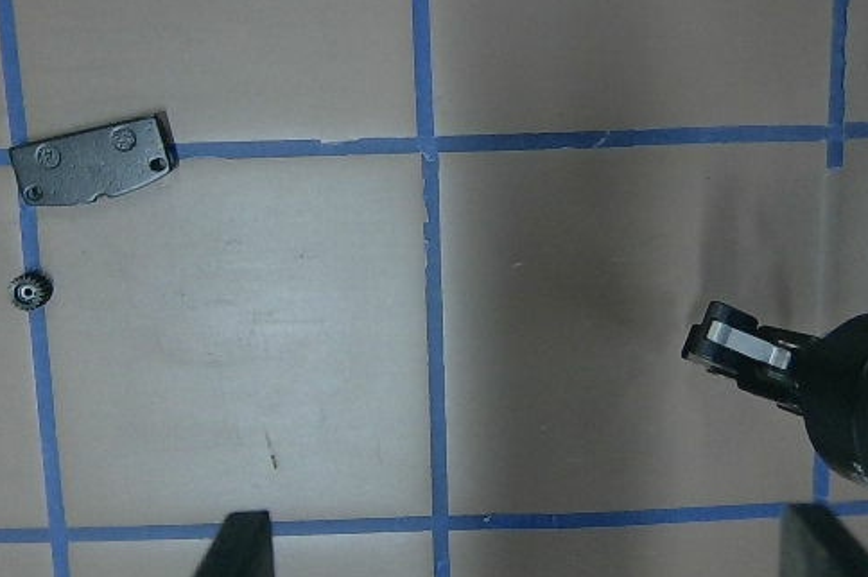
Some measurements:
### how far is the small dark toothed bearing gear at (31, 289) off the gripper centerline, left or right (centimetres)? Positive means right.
-26.8

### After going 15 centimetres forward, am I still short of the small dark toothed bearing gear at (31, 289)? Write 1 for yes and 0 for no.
1

